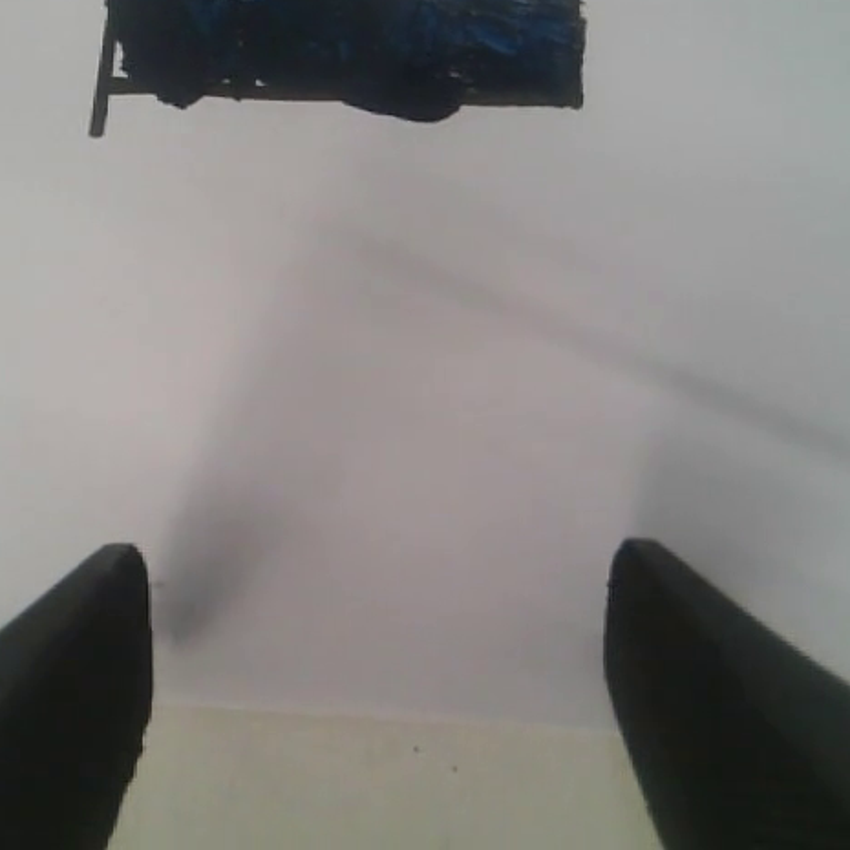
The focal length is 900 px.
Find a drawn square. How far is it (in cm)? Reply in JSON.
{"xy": [344, 39], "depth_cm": 15.6}
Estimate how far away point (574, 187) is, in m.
0.147
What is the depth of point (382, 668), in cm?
12.8
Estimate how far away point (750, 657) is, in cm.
8.7
